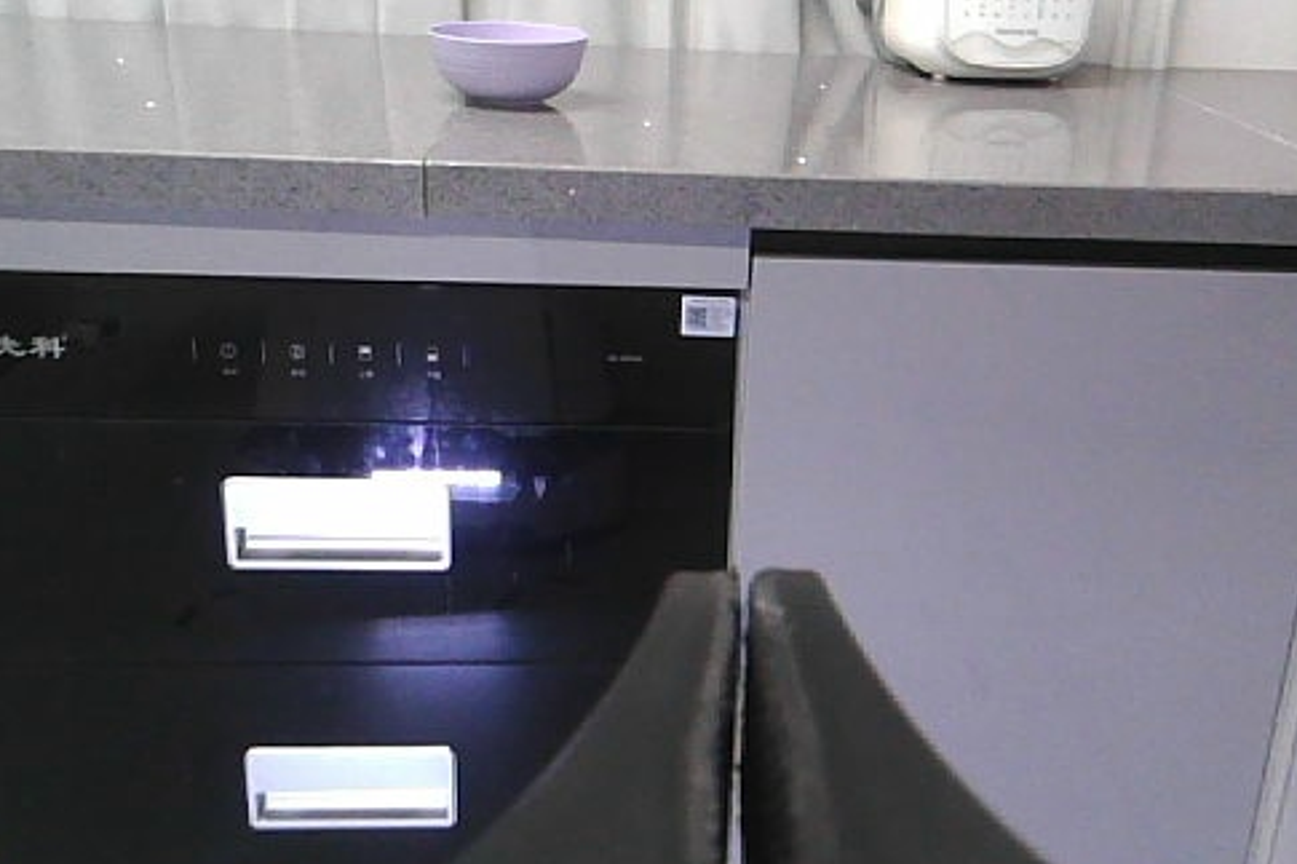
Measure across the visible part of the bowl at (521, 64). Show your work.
Physical size ~ 11.3 cm
Endpoints: (437, 64), (578, 64)
Size in the image = 578 - 437 = 141 px
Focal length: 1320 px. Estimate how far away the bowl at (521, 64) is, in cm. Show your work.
Distance = focal length * physical size / size in the image = 1320 * 11.3 / 141 = 105.8 cm
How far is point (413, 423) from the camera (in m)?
0.977
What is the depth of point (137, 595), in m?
1.009
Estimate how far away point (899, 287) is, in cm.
95.9
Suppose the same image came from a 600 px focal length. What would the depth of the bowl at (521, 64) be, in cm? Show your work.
Distance = focal length * physical size / size in the image = 600 * 11.3 / 141 = 48.1 cm
